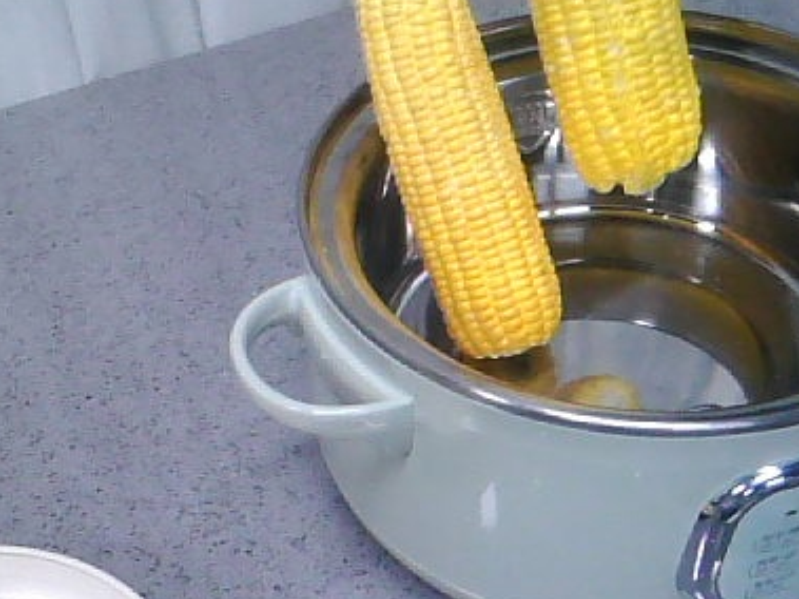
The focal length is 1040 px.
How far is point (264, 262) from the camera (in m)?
0.55
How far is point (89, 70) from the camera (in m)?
0.68
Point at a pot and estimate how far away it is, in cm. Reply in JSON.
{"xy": [778, 306], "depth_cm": 43.1}
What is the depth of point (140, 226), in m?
0.57
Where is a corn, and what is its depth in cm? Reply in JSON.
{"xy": [445, 127], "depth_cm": 36.2}
